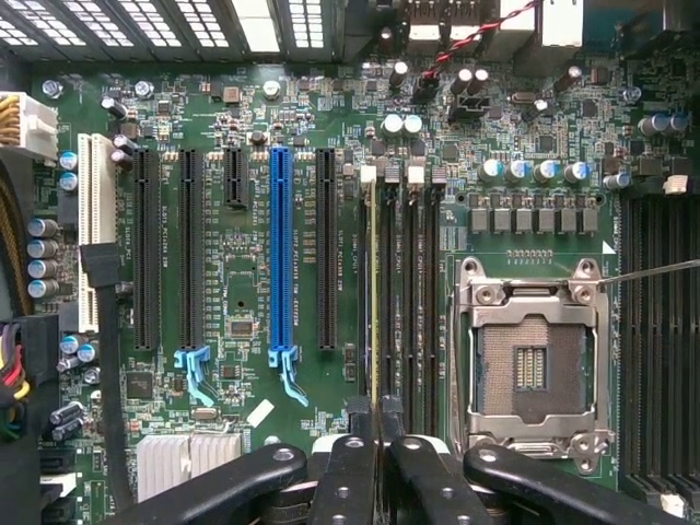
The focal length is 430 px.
distance point (611, 375) to the empty CPU socket at pixel (533, 362) = 1.6 inches.
lens-to-point (76, 235) distance = 7.8 inches.
3D distance between point (72, 368) and point (550, 97) = 9.9 inches.
point (76, 235) → point (395, 151) length = 6.0 inches.
